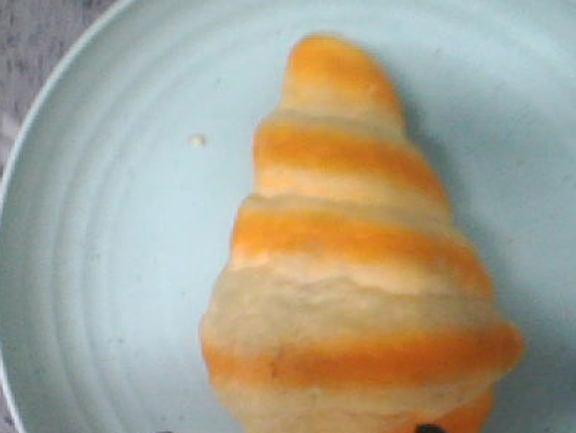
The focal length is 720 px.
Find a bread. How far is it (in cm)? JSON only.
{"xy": [353, 328], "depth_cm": 17.1}
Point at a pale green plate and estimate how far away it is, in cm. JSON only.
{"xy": [566, 148], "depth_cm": 22.4}
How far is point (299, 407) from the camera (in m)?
0.176
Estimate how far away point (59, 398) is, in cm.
20.2
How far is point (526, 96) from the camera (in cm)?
22.4
